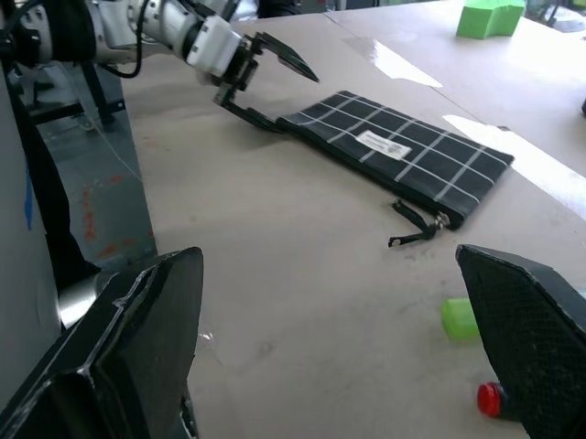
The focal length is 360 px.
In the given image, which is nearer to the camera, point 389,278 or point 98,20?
point 389,278

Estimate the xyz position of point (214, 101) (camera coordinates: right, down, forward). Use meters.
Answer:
(-0.082, -0.130, 0.395)

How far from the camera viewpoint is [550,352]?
0.07 meters

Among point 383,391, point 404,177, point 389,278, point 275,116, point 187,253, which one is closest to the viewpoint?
point 187,253

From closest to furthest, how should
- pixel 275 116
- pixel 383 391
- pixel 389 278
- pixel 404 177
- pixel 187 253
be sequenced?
pixel 187 253 → pixel 383 391 → pixel 389 278 → pixel 404 177 → pixel 275 116

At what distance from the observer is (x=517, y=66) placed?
0.56 metres

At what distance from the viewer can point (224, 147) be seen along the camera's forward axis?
396 mm

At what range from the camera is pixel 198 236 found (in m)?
0.31

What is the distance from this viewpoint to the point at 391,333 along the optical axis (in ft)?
0.78

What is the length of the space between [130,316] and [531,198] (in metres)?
0.37

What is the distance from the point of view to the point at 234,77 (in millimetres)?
382

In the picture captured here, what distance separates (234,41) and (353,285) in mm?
271

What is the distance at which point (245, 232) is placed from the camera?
0.31m

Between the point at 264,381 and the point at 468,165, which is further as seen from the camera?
the point at 468,165

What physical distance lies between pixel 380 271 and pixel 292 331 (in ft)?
0.27

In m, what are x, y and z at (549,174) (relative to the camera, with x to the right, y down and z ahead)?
(0.261, -0.045, 0.358)

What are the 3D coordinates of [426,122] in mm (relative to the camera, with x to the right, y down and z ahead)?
(165, -117, 433)

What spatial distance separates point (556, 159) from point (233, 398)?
392mm

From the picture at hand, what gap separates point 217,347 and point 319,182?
0.18 meters

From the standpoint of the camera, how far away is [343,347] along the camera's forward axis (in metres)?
0.23

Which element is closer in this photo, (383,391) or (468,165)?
(383,391)

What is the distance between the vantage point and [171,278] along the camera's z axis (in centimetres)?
7.8

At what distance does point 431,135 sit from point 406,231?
5.87 inches
